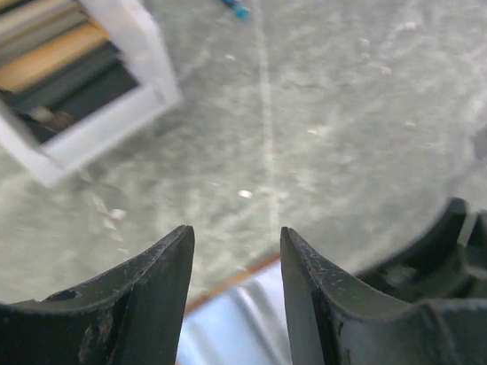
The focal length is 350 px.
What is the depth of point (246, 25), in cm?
33.9
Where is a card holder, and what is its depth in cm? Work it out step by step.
Pixel: (39, 63)
Endpoints: (40, 47), (52, 73)
Span in pixels = √((52 − 40)² + (73 − 47)²) = 29 px
Real span ≈ 2.1 cm
Depth = focal length × real span ÷ span in pixels = 350 × 2.1 ÷ 29 = 25.3 cm
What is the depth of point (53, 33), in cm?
25.9
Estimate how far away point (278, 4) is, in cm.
35.3
